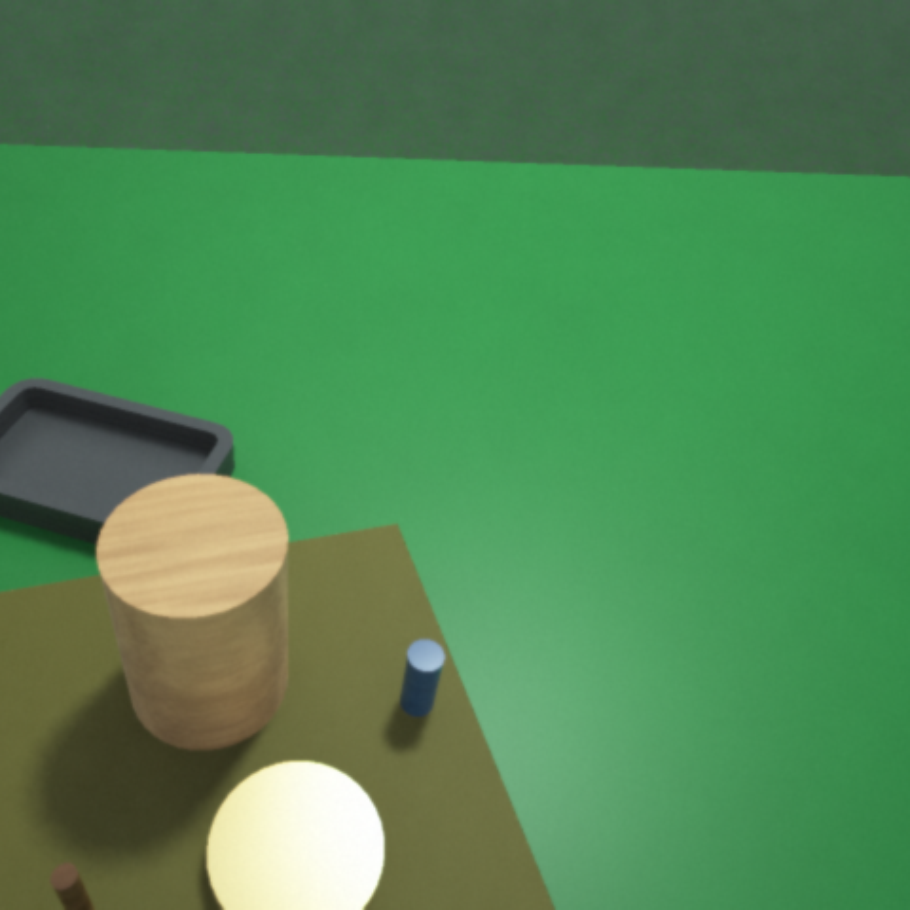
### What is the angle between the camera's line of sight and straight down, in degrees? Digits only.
48

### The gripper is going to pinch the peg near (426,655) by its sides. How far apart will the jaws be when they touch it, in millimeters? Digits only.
10

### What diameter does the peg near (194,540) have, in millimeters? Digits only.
43

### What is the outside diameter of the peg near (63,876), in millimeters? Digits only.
5

